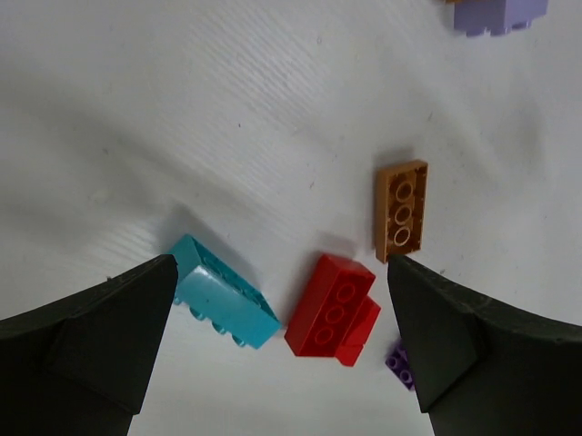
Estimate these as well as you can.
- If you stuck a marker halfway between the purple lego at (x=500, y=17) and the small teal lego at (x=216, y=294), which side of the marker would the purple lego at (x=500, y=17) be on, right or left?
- Right
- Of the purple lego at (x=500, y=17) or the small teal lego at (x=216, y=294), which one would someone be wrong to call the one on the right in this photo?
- The small teal lego
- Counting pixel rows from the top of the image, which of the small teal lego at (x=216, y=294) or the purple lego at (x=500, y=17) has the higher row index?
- The small teal lego
